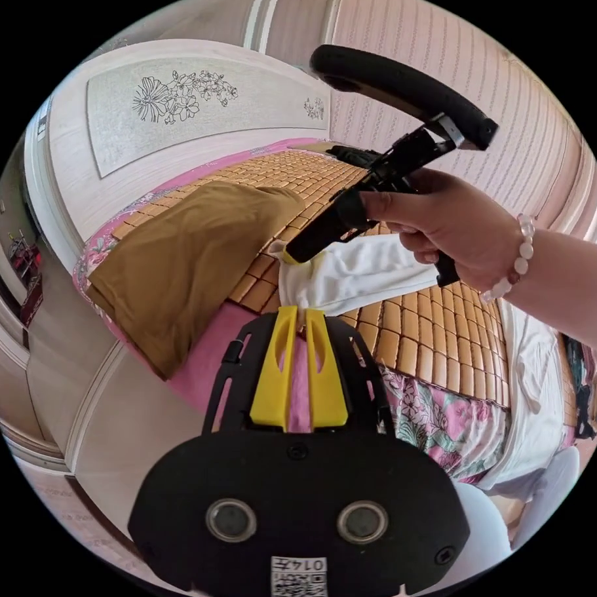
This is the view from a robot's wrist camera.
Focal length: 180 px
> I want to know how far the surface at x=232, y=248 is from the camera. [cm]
21.1 centimetres or so.
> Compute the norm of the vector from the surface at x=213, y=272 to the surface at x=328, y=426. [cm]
Roughly 18.6 centimetres in a straight line.
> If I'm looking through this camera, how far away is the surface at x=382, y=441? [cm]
4.4 centimetres from the camera.
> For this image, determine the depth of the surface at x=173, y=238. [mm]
205 millimetres, roughly.
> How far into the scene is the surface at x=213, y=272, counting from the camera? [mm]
The depth is 191 millimetres.
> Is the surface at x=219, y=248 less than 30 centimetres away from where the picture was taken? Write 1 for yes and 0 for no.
1
